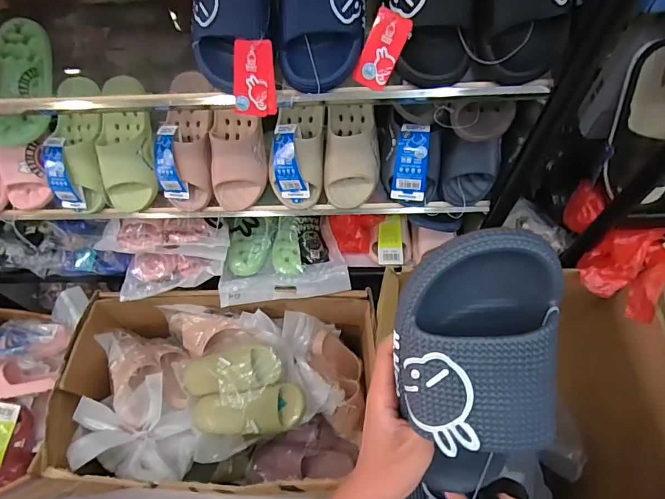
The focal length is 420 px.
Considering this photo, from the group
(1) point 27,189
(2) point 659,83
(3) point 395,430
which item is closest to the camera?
(3) point 395,430

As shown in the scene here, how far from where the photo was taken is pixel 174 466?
91.2cm

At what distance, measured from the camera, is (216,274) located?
95.9cm

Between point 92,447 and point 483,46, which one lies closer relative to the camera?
point 483,46

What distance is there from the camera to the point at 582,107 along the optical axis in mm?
935

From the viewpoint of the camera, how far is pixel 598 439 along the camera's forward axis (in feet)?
3.050

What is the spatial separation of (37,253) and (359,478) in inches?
38.58

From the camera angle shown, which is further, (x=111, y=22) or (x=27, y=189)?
(x=111, y=22)

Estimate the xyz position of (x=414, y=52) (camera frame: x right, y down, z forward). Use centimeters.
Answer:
(10.3, -25.0, 55.7)

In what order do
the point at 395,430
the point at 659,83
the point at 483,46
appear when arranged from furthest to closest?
1. the point at 659,83
2. the point at 483,46
3. the point at 395,430

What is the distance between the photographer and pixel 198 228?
35.60 inches

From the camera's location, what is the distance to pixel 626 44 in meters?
0.794

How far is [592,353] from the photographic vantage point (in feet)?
3.258

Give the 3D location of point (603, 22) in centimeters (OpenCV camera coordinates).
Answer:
(29.5, -24.7, 49.1)

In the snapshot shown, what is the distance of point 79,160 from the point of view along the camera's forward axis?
767 millimetres

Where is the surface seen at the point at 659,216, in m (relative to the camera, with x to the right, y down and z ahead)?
(0.608, -0.059, 0.822)

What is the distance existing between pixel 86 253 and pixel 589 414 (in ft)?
4.037

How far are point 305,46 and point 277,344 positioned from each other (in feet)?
2.341

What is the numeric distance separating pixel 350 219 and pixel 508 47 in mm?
477

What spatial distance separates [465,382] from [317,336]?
81.9 cm

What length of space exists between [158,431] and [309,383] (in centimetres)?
37.3

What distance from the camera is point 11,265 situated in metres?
0.966

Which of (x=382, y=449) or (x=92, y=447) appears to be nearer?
(x=382, y=449)
